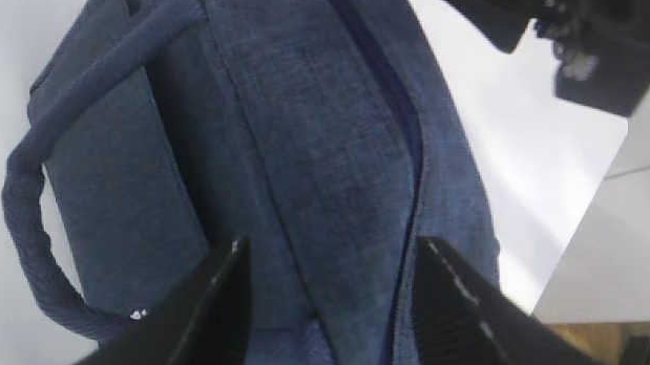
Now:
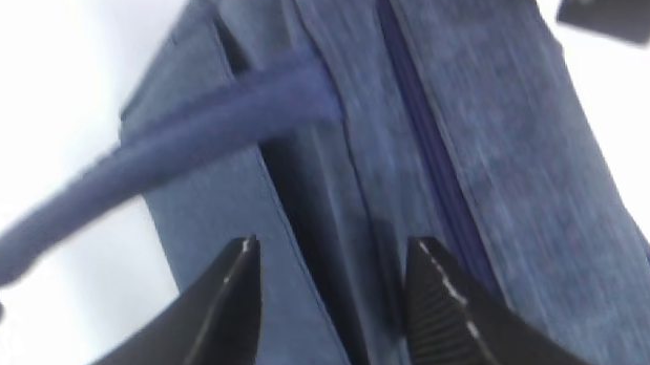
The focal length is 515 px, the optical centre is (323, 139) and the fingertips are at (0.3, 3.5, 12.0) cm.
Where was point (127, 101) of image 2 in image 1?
[39, 77]
